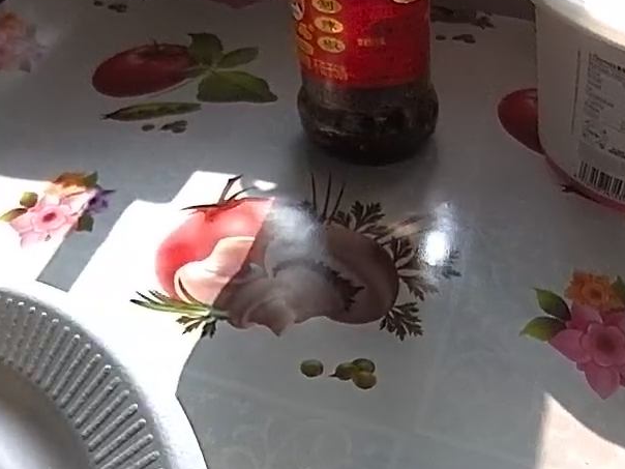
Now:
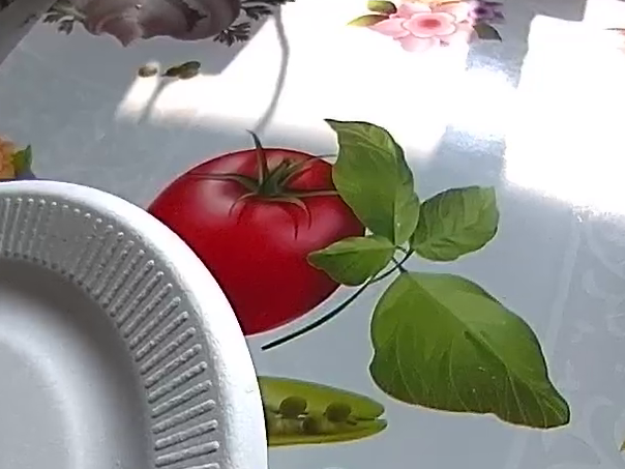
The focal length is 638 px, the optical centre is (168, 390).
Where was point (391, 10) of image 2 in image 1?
[32, 204]
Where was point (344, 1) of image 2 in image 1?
[7, 193]
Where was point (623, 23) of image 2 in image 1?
[205, 199]
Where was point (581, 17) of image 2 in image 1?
[172, 197]
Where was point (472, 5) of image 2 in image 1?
[90, 195]
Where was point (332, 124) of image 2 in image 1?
out of view
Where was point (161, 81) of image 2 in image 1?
out of view
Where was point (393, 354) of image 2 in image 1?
out of view
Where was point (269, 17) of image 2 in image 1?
out of view
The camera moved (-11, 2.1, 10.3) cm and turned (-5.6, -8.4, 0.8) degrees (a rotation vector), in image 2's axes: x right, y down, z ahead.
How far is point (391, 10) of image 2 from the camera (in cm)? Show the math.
In image 1: (32, 204)
Lens distortion: too large to triangulate
Estimated depth ≈ 20.0 cm
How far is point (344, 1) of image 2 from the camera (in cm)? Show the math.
In image 1: (7, 193)
Lens distortion: too large to triangulate
Estimated depth ≈ 21.3 cm
